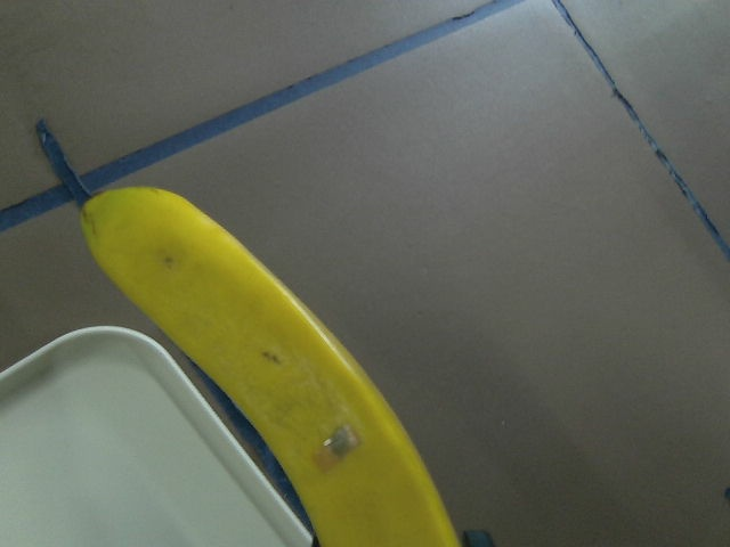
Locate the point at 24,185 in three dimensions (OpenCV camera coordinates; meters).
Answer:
(-0.164, -0.044, 0.255)

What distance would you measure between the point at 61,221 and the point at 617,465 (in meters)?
0.358

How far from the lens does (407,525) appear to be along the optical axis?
0.130m

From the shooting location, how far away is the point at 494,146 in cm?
37.5

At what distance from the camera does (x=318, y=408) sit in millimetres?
132

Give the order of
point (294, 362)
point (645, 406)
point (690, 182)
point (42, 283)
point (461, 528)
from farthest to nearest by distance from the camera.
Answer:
point (690, 182), point (645, 406), point (461, 528), point (42, 283), point (294, 362)

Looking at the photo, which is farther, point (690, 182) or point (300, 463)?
point (690, 182)

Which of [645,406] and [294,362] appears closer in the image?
[294,362]

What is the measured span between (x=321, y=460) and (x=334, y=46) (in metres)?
0.289

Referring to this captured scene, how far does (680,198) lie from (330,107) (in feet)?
1.003

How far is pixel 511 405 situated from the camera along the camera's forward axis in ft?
1.074

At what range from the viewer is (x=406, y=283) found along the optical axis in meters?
0.321

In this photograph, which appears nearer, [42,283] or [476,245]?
[42,283]

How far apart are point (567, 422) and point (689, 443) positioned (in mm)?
109

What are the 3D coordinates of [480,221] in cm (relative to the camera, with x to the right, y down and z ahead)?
(7.7, -3.7, 35.4)

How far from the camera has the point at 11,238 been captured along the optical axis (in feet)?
0.812

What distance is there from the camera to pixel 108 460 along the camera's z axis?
0.780 feet

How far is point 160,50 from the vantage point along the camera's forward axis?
0.979 feet

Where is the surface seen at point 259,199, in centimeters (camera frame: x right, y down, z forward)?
(-6.0, -4.3, 29.8)

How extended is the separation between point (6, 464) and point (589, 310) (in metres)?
0.346

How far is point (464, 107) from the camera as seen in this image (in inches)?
14.72

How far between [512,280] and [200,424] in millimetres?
213

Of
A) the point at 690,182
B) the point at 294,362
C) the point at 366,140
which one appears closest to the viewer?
the point at 294,362
